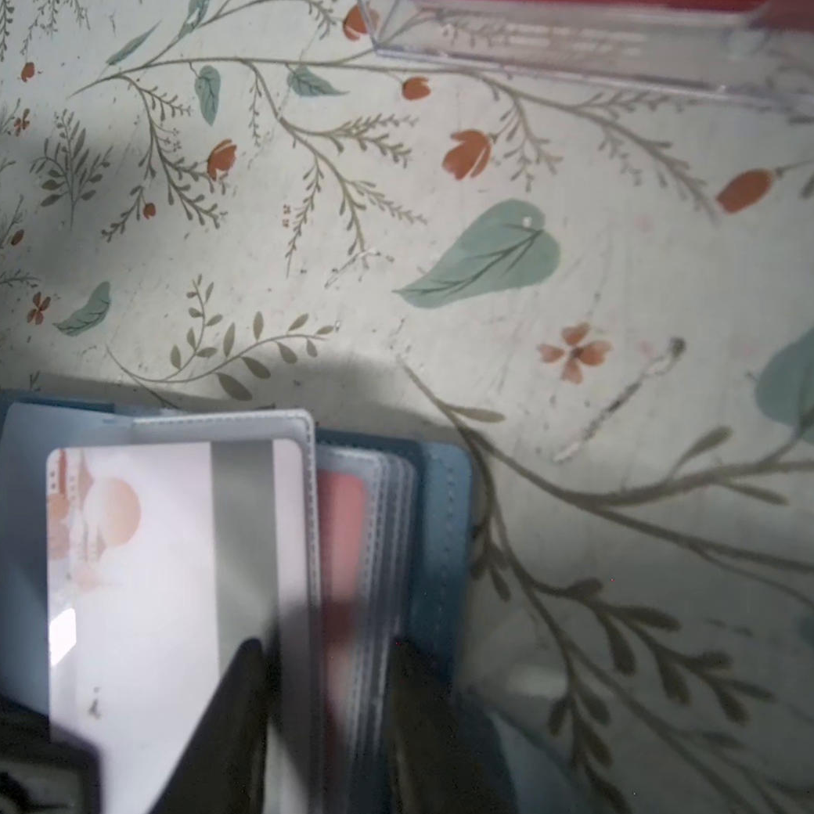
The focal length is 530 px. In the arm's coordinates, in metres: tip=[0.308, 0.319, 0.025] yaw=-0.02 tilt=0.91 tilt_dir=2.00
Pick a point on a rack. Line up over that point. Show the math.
Rack: pixel (623, 41)
Going straight down, the gripper lands at: (326, 670)
Error right in the picture ≈ 0.065 m
Error up in the picture ≈ 0.110 m
Picture right, in the arm's axes = (cos(yaw), sin(yaw)) = (cos(-0.02), sin(-0.02)) = (1.000, -0.020)
Picture up, in the arm's axes = (-sin(yaw), cos(yaw)) = (0.020, 1.000)
Move = error right · picture right + error up · picture up = 0.065 · (1.000, -0.020) + 0.110 · (0.020, 1.000) = (0.067, 0.109) m
Goal = tip + move = (0.308, 0.319) + (0.067, 0.109) = (0.375, 0.428) m
Distance to move = √(0.067² + 0.109²) = 0.128 m
Lined up to begin with (within 0.02 m)? 0.128 ≥ 0.02, so no
